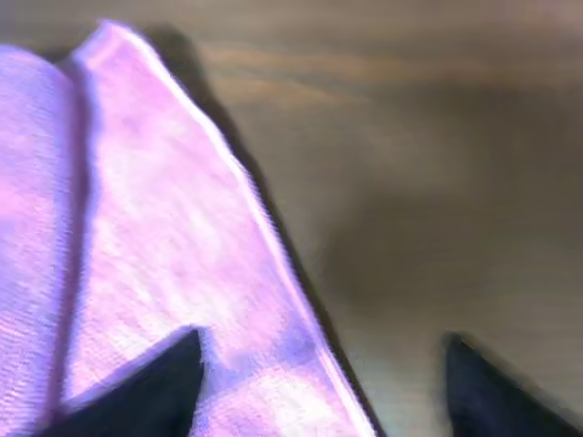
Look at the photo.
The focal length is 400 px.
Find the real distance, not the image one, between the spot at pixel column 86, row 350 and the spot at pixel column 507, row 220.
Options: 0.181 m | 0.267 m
0.181 m
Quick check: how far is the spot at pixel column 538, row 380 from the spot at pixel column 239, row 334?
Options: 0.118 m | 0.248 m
0.118 m
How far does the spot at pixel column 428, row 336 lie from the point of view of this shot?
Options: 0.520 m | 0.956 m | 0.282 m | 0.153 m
0.153 m
